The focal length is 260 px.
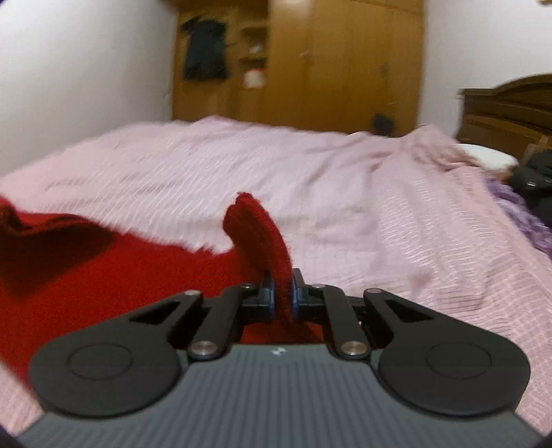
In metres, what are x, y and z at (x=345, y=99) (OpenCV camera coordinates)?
(0.661, -1.206, 2.381)

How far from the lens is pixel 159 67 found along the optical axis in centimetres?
290.7

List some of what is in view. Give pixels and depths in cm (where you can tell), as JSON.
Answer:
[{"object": "purple cloth", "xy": [524, 214]}, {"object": "white wall", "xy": [83, 76], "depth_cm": 170.9}, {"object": "wooden wardrobe", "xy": [338, 62], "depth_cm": 222.9}, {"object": "sweater", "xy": [104, 269]}, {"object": "hanging dark garment", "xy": [205, 48], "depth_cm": 277.3}]

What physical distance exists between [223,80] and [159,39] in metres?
1.189

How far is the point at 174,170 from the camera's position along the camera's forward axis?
1.876ft

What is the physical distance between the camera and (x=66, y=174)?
51.3cm

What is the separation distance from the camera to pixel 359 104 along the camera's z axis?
93.58 inches

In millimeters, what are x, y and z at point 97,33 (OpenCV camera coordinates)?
(-1910, -1912, 1631)

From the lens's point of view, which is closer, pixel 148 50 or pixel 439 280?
pixel 439 280

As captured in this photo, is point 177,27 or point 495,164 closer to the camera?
point 495,164

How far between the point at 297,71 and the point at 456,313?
105.64 inches

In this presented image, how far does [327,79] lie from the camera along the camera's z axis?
7.648 feet

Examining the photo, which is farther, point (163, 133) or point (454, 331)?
point (163, 133)

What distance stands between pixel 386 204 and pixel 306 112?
7.677 ft

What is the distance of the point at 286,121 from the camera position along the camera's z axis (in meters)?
2.618

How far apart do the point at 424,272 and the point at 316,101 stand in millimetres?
2527

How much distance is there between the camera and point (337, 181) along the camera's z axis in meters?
0.534

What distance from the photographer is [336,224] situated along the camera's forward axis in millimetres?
361
